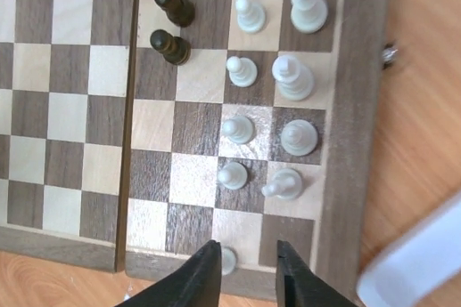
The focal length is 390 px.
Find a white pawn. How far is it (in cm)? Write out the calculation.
Location: (242, 67)
Endpoints: (228, 71), (257, 71)
Apparent span = 257 − 228 = 29 px
True span ≈ 1.6 cm
Depth = focal length × true span / apparent span = 390 × 1.6 / 29 = 21.5 cm
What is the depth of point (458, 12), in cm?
20.9
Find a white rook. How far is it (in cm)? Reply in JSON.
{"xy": [291, 72], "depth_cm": 18.7}
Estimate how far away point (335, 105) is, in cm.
20.3
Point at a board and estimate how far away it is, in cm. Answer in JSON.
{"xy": [89, 149], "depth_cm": 24.1}
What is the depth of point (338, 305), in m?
0.084
